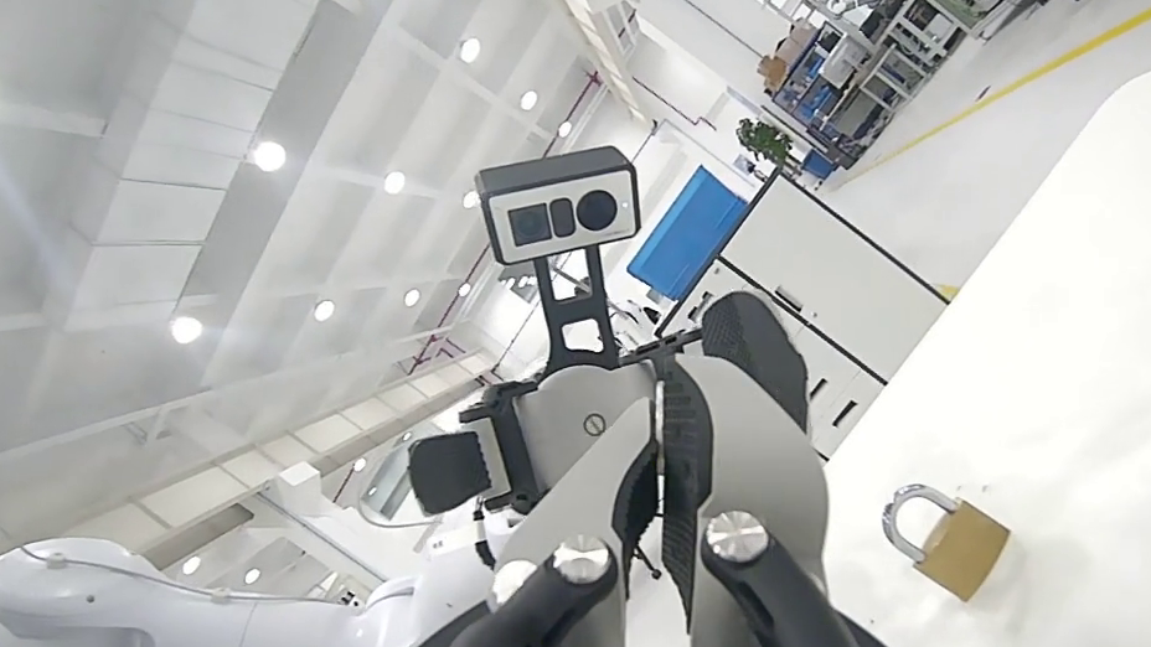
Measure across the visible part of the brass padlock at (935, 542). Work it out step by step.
Real size ≈ 4.2 cm
Edges: (917, 569), (964, 501)
Size in the image = √((964 − 917)² + (569 − 501)²) = 83 px
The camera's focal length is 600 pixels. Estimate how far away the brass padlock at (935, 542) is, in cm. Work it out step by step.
Depth = focal length × real size ÷ size in the image = 600 × 4.2 ÷ 83 = 30.4 cm
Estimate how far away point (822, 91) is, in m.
4.815
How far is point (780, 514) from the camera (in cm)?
9.5
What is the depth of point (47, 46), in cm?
229.5
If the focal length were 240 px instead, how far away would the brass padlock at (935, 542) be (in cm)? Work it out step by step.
Depth = focal length × real size ÷ size in the image = 240 × 4.2 ÷ 83 = 12.1 cm
